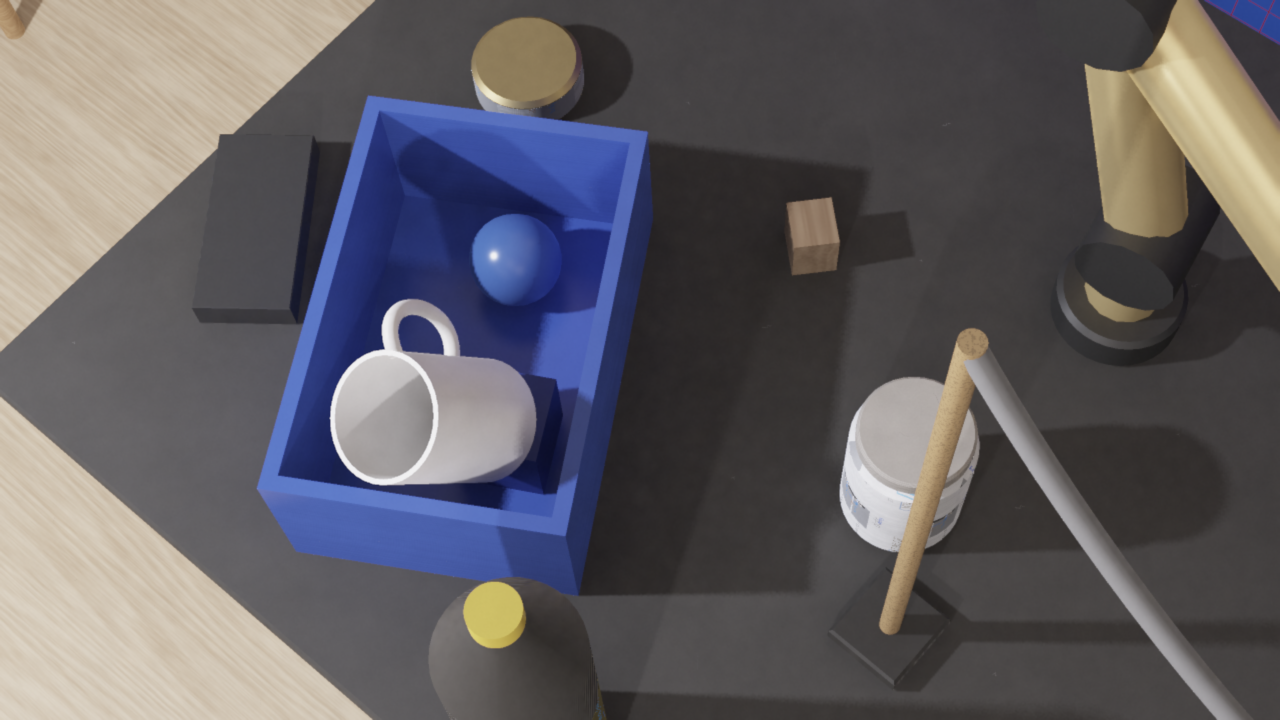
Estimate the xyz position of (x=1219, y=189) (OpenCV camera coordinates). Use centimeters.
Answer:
(33.5, -9.8, 104.9)

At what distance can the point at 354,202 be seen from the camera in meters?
1.244

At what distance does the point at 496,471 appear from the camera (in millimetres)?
1177

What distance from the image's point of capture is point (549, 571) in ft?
3.947

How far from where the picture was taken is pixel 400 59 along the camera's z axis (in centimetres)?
143.6

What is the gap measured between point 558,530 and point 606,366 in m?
0.133

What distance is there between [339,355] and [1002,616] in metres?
0.487

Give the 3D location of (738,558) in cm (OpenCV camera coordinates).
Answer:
(6.8, 13.6, 124.8)

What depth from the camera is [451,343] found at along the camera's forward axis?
3.898ft

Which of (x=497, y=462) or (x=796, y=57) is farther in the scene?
(x=796, y=57)

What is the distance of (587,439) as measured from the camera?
117.2 cm

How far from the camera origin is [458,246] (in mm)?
1358

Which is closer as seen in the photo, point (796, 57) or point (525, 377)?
point (525, 377)

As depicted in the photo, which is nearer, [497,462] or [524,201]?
[497,462]

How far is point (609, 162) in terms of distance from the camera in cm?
128.3

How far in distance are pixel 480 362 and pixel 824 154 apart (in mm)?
359

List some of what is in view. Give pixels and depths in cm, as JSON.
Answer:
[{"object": "can", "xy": [528, 69], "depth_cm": 138.5}, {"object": "bottle", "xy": [514, 655], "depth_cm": 93.3}]

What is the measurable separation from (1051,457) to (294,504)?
0.524 m
